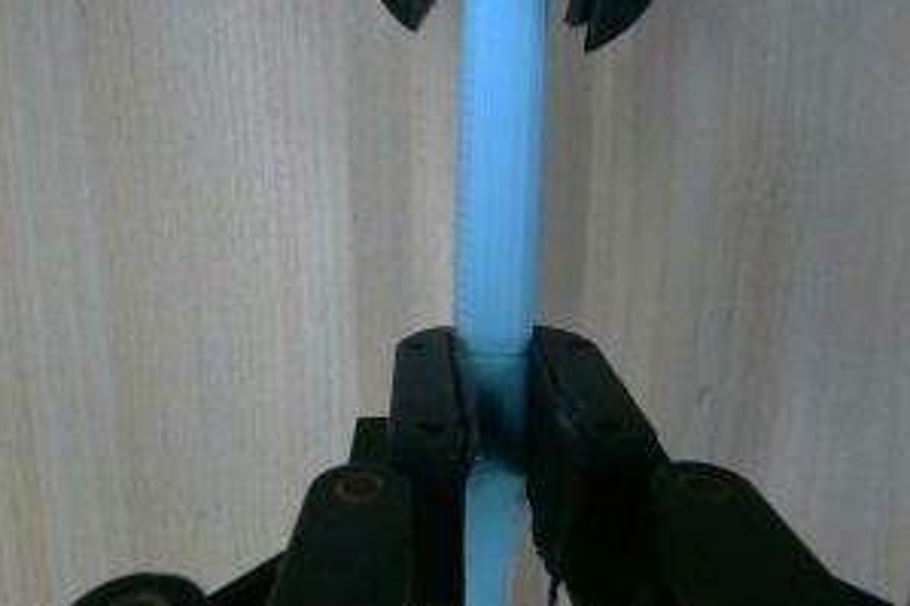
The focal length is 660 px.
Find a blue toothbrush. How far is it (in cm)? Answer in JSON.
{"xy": [497, 184], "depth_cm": 8.7}
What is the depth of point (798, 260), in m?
0.142
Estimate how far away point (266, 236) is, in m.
0.145
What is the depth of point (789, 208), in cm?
14.0
